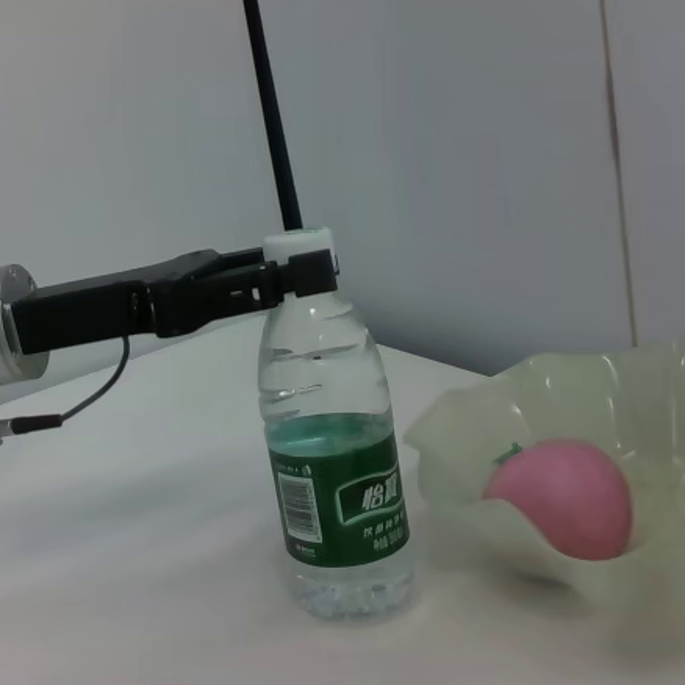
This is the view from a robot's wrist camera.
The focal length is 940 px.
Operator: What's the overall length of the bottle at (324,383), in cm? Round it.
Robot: 15 centimetres.
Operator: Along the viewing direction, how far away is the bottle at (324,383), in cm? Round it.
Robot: 40 centimetres.
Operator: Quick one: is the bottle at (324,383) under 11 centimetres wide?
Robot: Yes.
